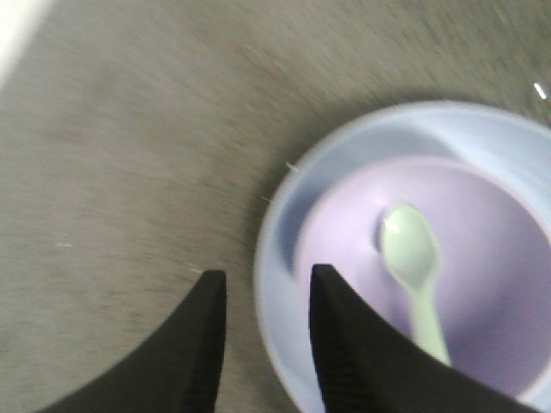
Q: For point (45, 335) and point (333, 43), which is farther from the camera?
A: point (45, 335)
Q: Quick one: point (27, 87) nearer the lens than point (189, 35)?
A: nope
Q: point (103, 168) vs point (287, 396), which is further away
A: point (103, 168)
Q: How far are point (222, 132) and point (333, 43) from each other?
A: approximately 107 mm
Q: Estimate the distance from the camera to point (222, 132).
A: approximately 335 mm
